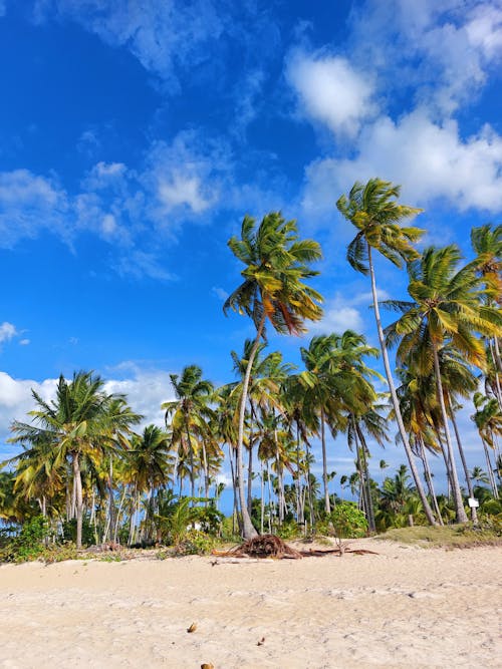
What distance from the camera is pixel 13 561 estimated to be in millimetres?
18641

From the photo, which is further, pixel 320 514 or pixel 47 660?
pixel 320 514

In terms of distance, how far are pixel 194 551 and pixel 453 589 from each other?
961 cm

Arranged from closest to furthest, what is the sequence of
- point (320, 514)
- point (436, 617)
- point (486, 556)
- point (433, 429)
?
point (436, 617), point (486, 556), point (433, 429), point (320, 514)

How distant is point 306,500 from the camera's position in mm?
54781

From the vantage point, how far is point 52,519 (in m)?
41.9

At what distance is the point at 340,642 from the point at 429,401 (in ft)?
68.5

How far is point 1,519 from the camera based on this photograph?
142ft

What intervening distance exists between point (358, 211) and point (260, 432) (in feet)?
57.1

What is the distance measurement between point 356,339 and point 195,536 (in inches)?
615

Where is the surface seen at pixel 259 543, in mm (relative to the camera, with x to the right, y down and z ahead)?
(268, 6553, 13977)

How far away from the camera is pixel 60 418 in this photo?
2283 centimetres

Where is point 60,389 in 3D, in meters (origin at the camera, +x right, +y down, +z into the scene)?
(-9.88, 2.87, 23.12)

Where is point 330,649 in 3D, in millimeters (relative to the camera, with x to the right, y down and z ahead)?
(963, 3802, 5371)

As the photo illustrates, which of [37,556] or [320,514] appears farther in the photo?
[320,514]

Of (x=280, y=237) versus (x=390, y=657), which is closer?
(x=390, y=657)

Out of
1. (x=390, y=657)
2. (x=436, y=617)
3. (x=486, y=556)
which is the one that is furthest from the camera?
(x=486, y=556)

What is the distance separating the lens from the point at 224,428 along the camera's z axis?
97.7ft

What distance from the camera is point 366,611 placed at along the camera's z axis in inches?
277

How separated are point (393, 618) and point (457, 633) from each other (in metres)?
1.10

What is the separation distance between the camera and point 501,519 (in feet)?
55.5

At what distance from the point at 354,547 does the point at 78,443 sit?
14.4 m

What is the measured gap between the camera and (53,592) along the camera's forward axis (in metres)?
11.1
